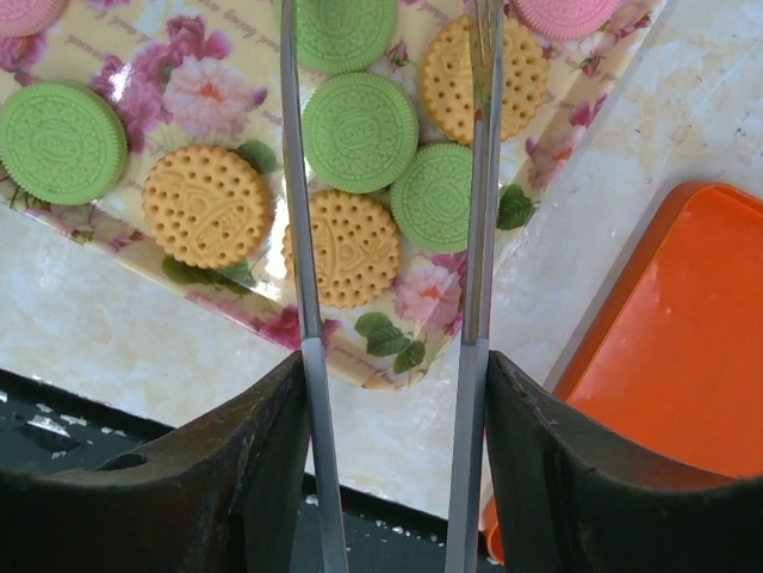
Which direction and how far sideways to align the fingertips with the orange cookie @ <208, 214>? Use a full sentence. -> The off-center distance of the orange cookie @ <208, 214> from the gripper centerline is 7.6 centimetres left.
Which direction and how far sideways to align the fingertips with the green cookie @ <61, 136>? Use a full sentence. -> The off-center distance of the green cookie @ <61, 136> from the gripper centerline is 12.8 centimetres left.
Which direction and how far sideways to align the fingertips with the floral tray @ <177, 56>? Use a full sentence. -> The off-center distance of the floral tray @ <177, 56> from the gripper centerline is 8.5 centimetres left.
In this picture, how far from the camera is the green cookie @ <61, 136>? Use a full sentence. -> The camera sees the green cookie @ <61, 136> at a depth of 19.0 centimetres.
What distance along the pointing axis separates the jaws from the orange cookie @ <208, 214>? Use a full sentence. -> To be level with the orange cookie @ <208, 214>, the gripper must still advance 7.1 centimetres.
